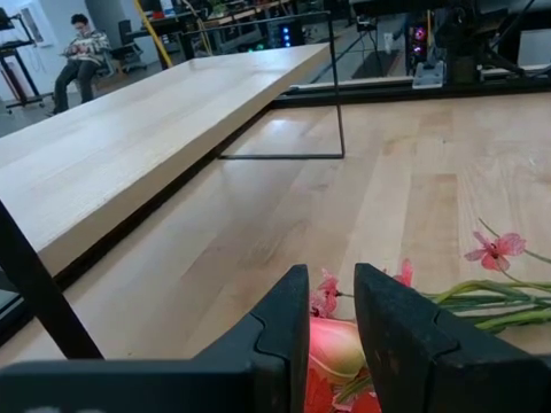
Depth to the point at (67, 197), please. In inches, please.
6.8 in.

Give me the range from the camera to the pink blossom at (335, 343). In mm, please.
Maybe 188 mm.

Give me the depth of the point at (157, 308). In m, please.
I'd say 0.324 m.

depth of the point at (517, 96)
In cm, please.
Roughly 57.4 cm.

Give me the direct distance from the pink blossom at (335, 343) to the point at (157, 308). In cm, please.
Around 19.0 cm, point to point.

